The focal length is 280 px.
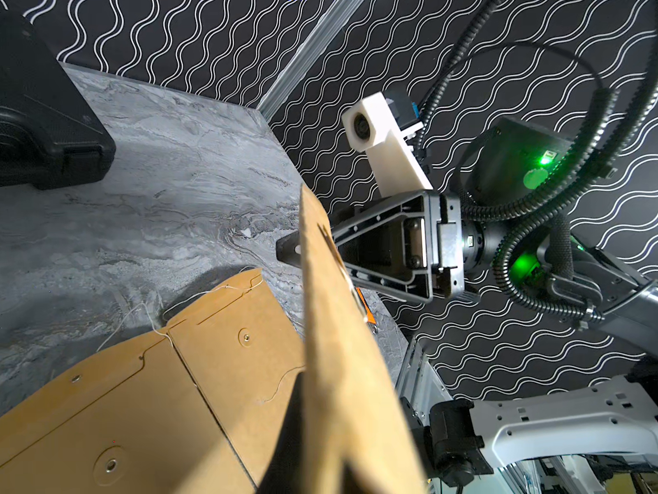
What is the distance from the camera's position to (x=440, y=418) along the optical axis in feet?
1.488

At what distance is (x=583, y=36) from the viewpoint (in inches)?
18.79

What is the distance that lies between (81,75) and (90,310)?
1.122ft

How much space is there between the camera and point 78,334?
0.828 ft

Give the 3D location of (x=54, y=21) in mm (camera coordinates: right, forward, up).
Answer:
(-380, 353, 291)

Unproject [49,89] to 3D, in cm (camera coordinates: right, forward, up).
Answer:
(-28.9, 26.8, 15.2)

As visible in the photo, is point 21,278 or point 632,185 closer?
point 21,278

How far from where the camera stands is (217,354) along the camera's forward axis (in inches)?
13.31

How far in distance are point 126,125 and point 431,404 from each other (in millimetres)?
773

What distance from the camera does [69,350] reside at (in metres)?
0.243

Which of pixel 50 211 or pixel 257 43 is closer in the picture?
pixel 50 211

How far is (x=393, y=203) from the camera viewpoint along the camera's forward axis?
188 mm

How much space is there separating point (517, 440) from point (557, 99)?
53.9 centimetres

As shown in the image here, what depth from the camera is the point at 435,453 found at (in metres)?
0.438

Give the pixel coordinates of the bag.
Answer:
(328, 343)

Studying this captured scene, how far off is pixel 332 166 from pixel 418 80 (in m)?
0.274

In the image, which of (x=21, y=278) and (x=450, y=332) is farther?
(x=450, y=332)

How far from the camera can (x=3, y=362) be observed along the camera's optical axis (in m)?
0.212
